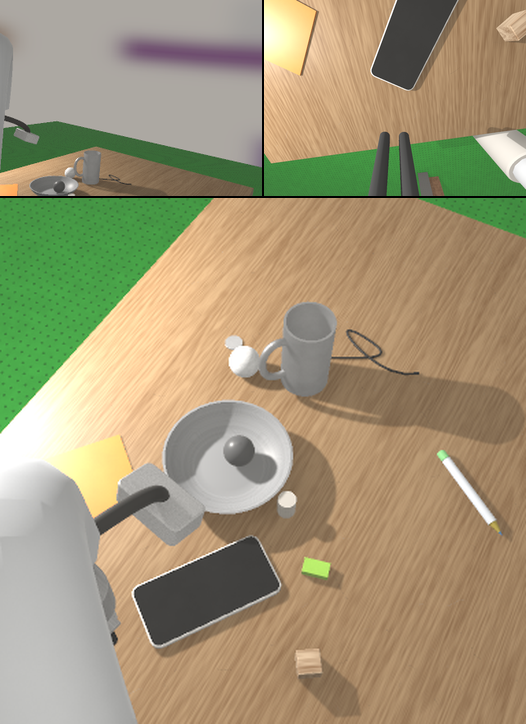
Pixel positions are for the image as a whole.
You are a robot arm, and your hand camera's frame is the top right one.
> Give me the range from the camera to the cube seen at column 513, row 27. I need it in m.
Around 0.17 metres.
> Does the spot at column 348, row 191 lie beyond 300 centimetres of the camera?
no
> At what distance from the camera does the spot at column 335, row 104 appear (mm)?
241 millimetres from the camera.
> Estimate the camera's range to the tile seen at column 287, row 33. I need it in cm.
Maybe 20 centimetres.
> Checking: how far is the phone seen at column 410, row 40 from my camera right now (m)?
Somewhere near 0.19 metres.
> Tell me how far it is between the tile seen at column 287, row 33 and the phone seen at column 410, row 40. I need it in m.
Close to 0.19 metres.
